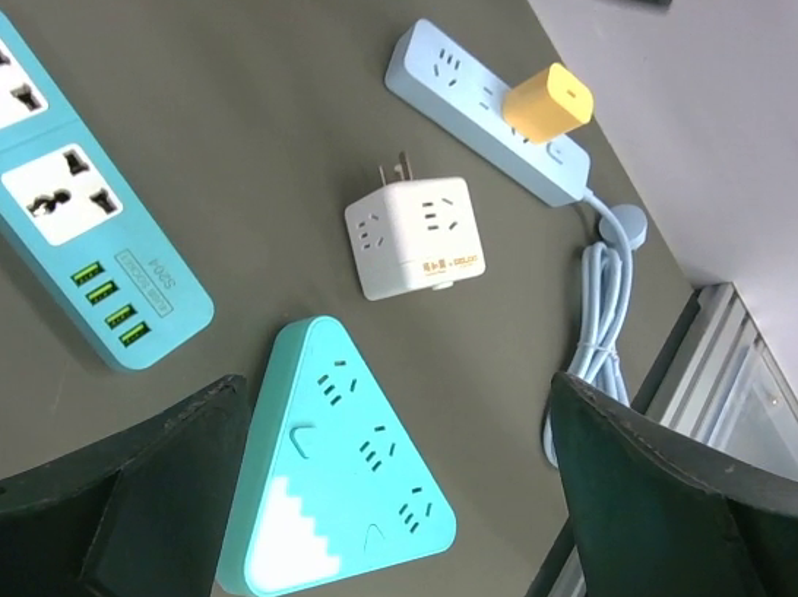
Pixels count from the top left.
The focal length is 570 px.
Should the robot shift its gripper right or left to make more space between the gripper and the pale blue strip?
left
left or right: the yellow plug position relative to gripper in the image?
right
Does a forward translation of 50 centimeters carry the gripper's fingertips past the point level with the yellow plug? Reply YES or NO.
YES
